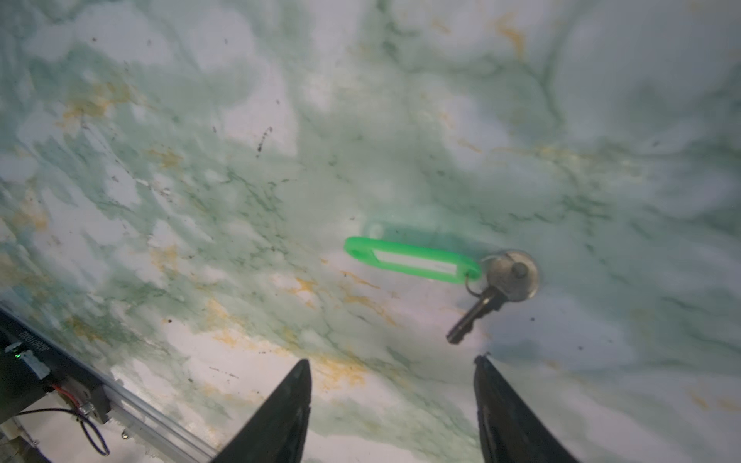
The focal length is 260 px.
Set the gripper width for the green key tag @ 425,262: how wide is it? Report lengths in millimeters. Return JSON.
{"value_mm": 10}

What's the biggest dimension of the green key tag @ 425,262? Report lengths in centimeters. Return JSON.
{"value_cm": 5.1}

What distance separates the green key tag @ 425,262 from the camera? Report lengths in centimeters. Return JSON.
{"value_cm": 9.1}

